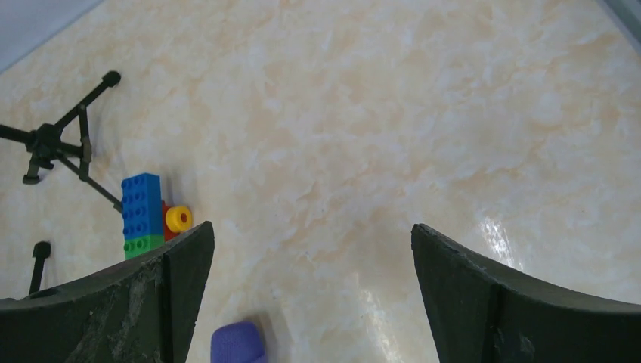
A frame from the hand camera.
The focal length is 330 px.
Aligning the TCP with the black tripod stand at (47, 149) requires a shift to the left.
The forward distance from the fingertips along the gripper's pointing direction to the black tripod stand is 18 cm.
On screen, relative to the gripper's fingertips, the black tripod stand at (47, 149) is higher.
